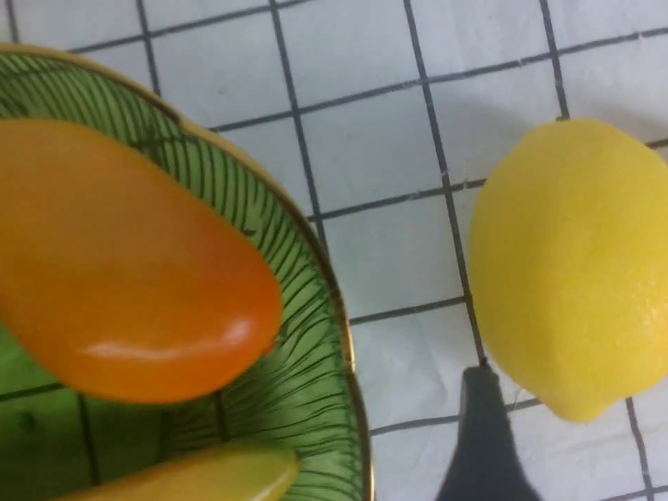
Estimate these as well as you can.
> Estimate depth: the point at (241, 465). Give it in centimetres.
Approximately 19.2 centimeters
> Distance of the point at (326, 433) from the lens? Give it in centimetres.
Approximately 19.7 centimeters
> Which one is more distant from the lens: the point at (634, 152) or the point at (435, 358)?
The point at (435, 358)
> The point at (179, 185) is how far from the camera? Give it in centimetres.
Approximately 18.8 centimeters
> Compute the norm of the vector from the point at (115, 362) to the point at (319, 252). Give it in centimetres.
Approximately 6.5 centimeters
> Using depth, how far is the point at (435, 358) from the point at (634, 152)? Give it in centimetres.
Approximately 9.6 centimeters
